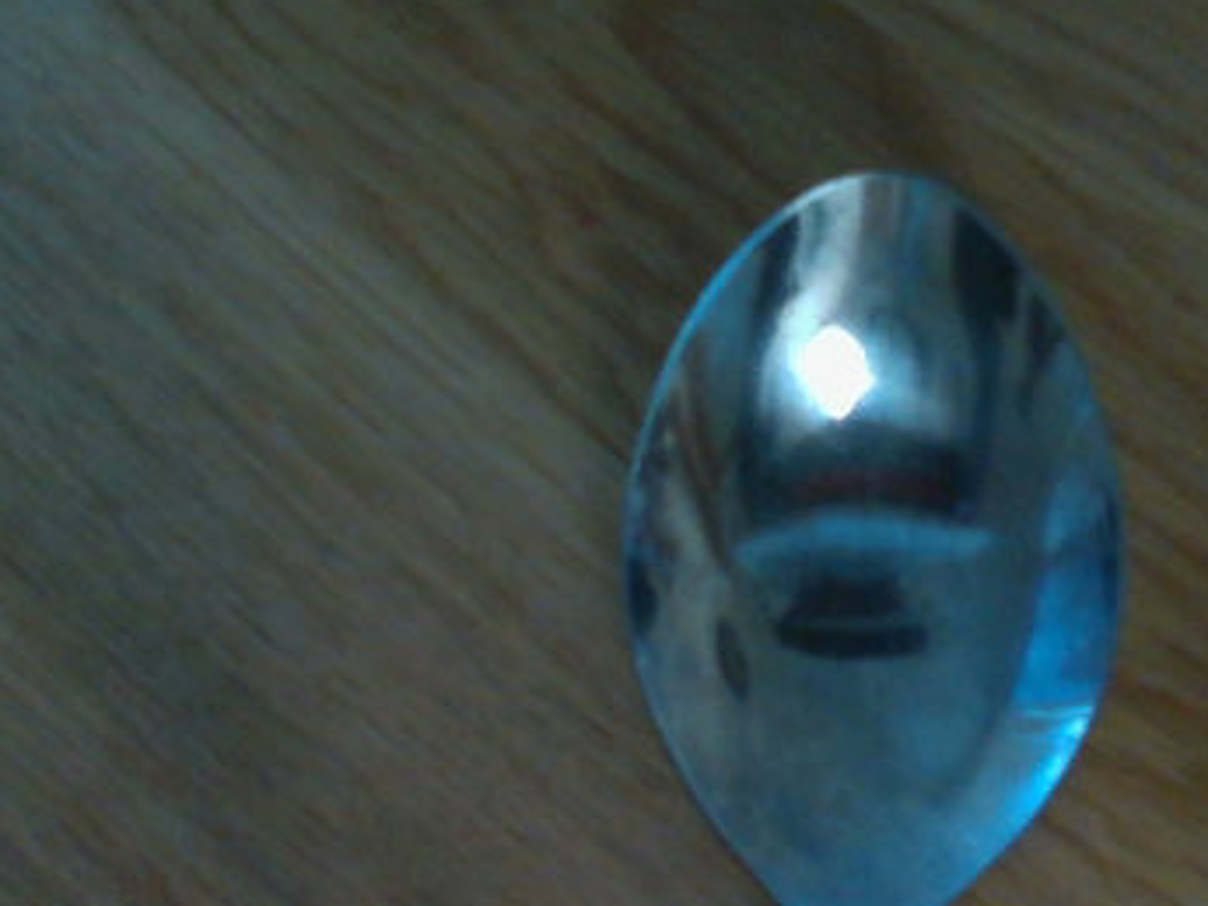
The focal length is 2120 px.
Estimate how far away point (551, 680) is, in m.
0.195
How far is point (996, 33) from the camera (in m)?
0.213
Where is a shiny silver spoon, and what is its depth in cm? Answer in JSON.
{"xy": [873, 547], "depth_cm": 17.7}
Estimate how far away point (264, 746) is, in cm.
19.5
